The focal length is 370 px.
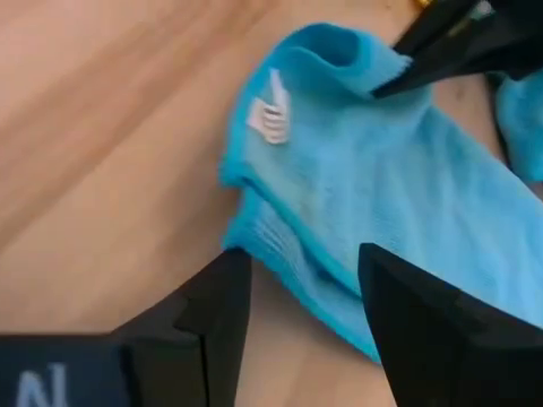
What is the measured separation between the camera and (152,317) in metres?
0.07

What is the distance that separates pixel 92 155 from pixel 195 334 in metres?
0.07

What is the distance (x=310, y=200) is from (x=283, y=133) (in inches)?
1.13

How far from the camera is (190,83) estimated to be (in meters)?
0.14

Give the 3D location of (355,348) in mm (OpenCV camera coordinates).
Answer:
(34, 59, 148)

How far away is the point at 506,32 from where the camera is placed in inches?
6.15

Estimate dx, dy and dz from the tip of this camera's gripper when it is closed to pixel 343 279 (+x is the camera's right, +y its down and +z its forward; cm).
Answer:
(1.9, 1.0, 2.7)

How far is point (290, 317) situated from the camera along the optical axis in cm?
13.4

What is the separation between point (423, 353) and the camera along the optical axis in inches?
2.59

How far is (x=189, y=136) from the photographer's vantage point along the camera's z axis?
132 mm

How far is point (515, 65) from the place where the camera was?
176mm

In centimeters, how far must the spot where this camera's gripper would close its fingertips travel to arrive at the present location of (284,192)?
3.4

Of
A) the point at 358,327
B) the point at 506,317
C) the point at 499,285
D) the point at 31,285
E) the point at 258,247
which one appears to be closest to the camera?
the point at 506,317

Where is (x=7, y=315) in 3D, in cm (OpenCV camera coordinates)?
(-6.3, 2.7, 8.5)

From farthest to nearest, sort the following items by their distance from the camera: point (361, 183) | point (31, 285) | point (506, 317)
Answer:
point (361, 183)
point (31, 285)
point (506, 317)

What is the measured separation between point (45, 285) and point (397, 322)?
0.280 ft

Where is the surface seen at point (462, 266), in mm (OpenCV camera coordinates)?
(100, 33, 194)

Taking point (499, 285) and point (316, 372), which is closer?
point (316, 372)

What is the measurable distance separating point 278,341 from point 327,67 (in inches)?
4.40

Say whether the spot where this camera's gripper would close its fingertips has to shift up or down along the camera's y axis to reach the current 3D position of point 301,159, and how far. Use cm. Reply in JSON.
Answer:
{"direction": "up", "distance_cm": 3.7}

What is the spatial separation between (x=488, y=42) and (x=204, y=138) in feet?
0.42

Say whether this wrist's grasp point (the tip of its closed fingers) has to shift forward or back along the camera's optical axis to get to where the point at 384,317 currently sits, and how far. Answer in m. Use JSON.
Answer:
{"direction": "back", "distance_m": 0.025}

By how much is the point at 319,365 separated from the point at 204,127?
0.10 m

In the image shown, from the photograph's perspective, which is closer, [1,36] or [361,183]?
[1,36]

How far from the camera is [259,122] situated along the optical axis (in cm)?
14.0

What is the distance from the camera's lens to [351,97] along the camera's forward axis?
17.2 cm
